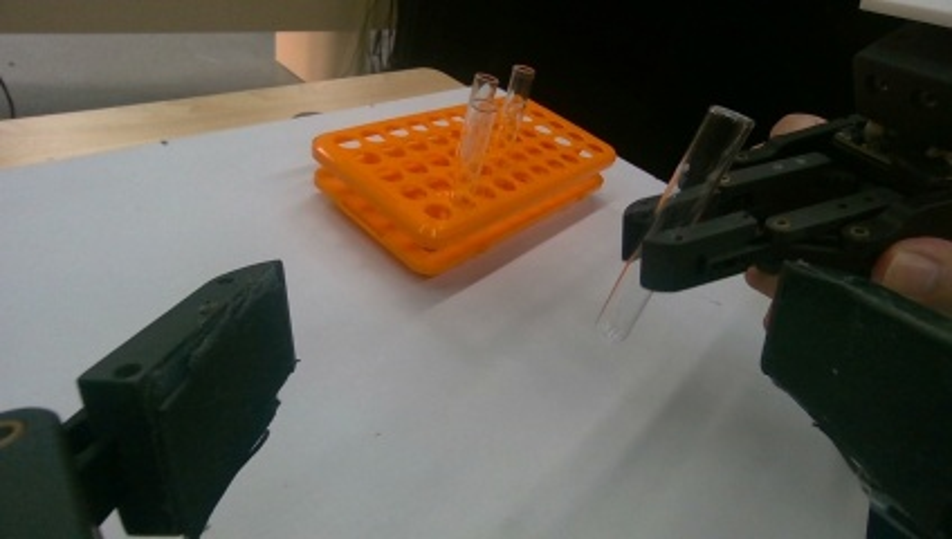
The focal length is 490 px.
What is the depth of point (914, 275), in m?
0.157
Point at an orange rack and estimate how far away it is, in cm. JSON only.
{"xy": [438, 218], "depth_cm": 30.9}
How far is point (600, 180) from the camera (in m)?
0.446
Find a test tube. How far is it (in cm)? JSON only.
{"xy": [481, 111], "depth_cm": 26.5}
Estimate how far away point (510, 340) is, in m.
0.299
